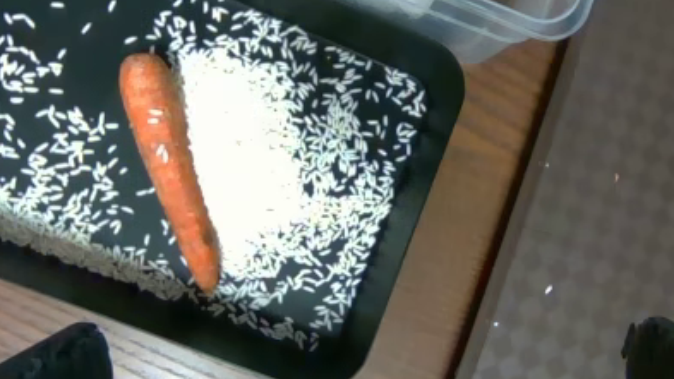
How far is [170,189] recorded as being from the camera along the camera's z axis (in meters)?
0.291

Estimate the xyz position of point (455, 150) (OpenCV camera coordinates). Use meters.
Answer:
(0.070, -0.024, 0.327)

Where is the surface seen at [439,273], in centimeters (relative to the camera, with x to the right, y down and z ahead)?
(6.0, 4.8, 32.4)

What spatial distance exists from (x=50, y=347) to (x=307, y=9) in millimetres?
255

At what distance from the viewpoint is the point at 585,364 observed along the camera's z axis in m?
0.327

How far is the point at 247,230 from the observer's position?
0.312 metres

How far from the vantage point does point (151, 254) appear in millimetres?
308

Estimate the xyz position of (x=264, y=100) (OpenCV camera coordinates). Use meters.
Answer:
(-0.040, -0.051, 0.316)

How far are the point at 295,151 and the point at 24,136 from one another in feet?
0.477

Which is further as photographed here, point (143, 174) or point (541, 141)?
point (541, 141)

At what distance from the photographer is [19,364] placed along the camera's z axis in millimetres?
79

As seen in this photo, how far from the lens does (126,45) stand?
12.24 inches

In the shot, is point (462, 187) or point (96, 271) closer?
point (96, 271)

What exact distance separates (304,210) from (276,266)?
34 mm

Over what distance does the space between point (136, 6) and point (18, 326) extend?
184 millimetres

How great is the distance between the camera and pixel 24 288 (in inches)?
12.01

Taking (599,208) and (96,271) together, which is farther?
(599,208)

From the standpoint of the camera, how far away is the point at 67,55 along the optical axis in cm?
30.8

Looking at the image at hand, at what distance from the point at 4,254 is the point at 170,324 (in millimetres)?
94

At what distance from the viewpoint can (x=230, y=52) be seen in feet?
1.034

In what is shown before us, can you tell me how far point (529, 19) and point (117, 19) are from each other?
221 millimetres
